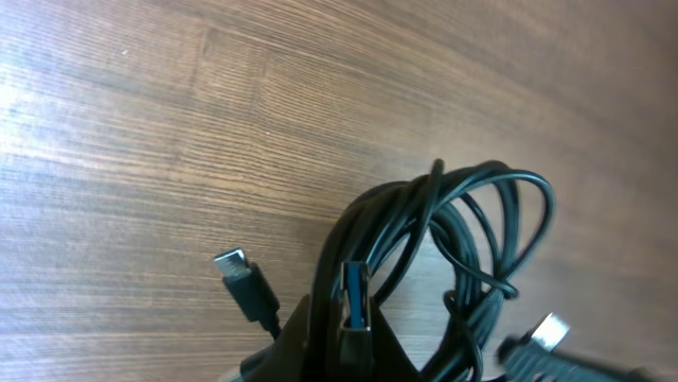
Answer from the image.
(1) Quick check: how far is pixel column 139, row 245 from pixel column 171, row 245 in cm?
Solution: about 1.6 centimetres
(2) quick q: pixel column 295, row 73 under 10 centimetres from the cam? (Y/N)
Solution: N
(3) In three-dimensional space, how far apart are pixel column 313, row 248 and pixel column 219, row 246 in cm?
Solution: about 6.1 centimetres
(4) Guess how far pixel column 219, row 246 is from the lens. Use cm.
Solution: about 21.2 centimetres
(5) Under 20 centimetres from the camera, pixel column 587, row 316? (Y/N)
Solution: N
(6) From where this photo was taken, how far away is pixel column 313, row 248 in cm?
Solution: about 23.7 centimetres
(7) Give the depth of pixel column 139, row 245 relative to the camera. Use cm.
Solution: about 19.4 centimetres
